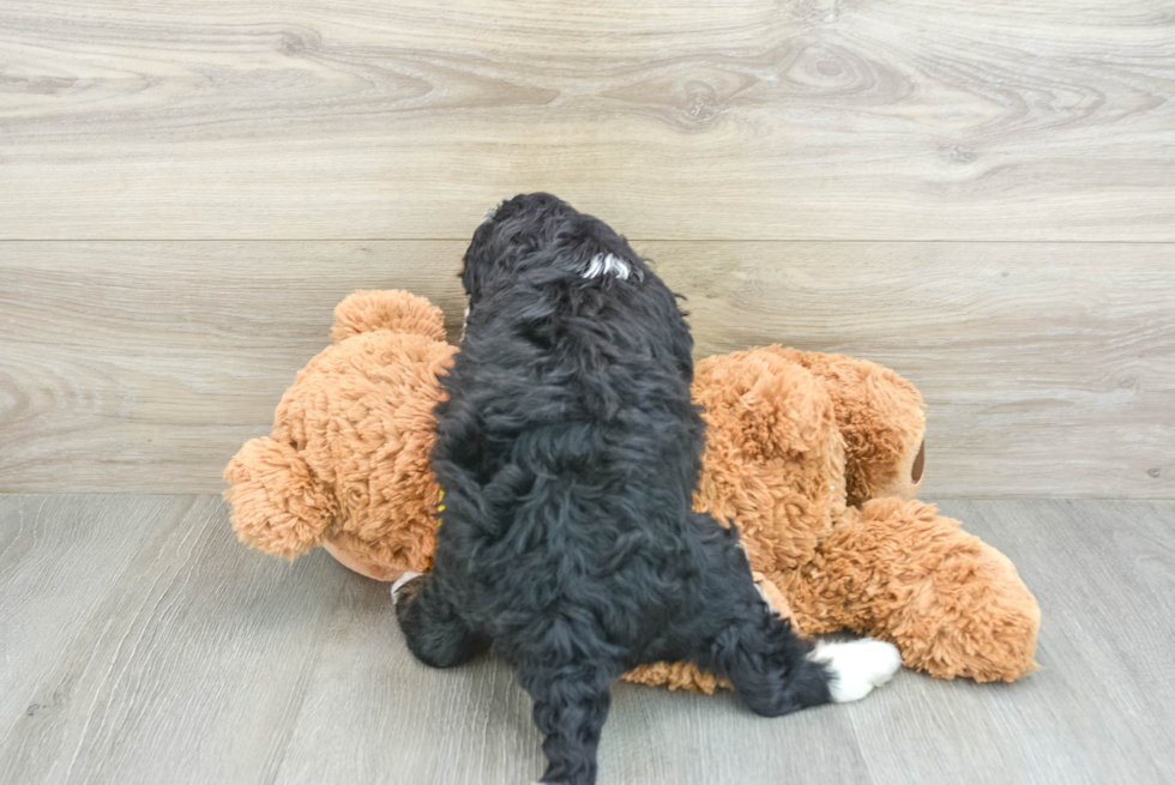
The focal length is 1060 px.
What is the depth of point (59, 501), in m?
0.83
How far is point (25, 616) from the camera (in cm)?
70.3
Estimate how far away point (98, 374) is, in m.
0.79
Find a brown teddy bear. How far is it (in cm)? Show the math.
Pixel: (758, 477)
Endpoints: (242, 447), (1016, 573)
Size in pixels = sqrt((1016 - 242)**2 + (573 - 447)**2) = 784 px
Real size ~ 47.0 cm
Distance from the camera = focal length * real size / size in pixels = 1060 * 47.0 / 784 = 63.5 cm
